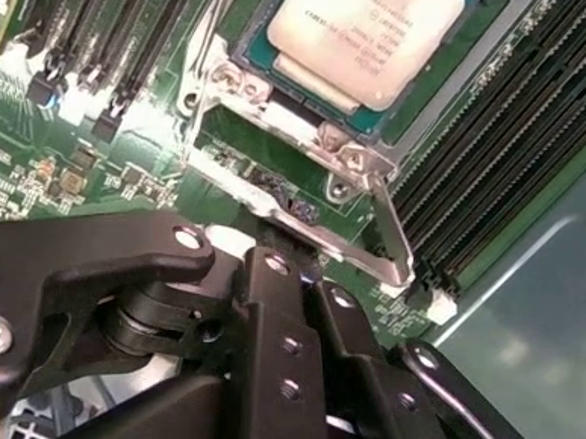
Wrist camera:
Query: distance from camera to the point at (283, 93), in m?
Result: It's 0.183m away.
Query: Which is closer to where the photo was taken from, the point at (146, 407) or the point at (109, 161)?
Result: Going with the point at (146, 407).
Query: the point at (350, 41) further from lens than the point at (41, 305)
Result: yes
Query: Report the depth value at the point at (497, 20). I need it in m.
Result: It's about 0.181m away.
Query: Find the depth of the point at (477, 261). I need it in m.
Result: It's about 0.217m away.
